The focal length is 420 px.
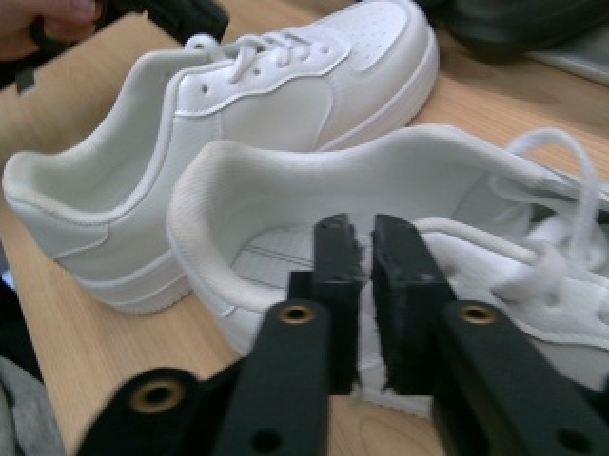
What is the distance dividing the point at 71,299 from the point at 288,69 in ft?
0.670

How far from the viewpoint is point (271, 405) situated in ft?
0.173

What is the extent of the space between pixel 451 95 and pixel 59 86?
40.4 cm

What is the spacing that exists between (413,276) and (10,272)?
14.25 inches

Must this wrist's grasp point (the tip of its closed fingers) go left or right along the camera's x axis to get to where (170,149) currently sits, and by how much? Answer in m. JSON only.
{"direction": "left", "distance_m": 0.078}

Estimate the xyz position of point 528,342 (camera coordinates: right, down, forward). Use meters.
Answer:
(0.034, 0.018, 0.061)

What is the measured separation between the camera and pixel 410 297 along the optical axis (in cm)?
7.4

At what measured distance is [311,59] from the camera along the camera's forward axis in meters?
0.229

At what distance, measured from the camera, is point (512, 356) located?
5.9cm

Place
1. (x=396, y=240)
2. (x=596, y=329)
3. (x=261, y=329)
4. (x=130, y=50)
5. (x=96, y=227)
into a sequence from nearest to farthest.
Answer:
(x=261, y=329)
(x=396, y=240)
(x=596, y=329)
(x=96, y=227)
(x=130, y=50)

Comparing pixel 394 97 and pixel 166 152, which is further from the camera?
pixel 394 97

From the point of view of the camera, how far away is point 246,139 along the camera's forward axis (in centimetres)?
21.7

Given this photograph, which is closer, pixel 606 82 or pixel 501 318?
pixel 501 318

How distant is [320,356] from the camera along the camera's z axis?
61 mm

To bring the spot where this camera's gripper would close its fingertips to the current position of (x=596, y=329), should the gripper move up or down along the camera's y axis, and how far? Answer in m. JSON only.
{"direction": "down", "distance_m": 0.025}

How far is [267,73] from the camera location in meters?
0.215

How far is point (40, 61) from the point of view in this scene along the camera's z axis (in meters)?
0.517

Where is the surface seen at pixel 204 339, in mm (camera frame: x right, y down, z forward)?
(-55, 62, 235)

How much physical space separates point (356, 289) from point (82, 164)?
0.215m

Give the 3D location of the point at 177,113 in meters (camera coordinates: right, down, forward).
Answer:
(-0.058, -0.053, 0.193)

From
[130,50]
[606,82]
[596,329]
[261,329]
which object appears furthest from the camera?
[130,50]

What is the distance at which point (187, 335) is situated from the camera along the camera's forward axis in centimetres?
24.0

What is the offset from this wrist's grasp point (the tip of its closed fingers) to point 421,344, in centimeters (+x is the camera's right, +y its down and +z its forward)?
(0.6, 1.5, -3.6)

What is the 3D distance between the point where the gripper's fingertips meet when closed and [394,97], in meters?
0.177

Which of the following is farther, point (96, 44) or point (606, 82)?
point (96, 44)

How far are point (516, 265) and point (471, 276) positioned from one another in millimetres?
13

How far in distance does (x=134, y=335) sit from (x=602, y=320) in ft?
0.767
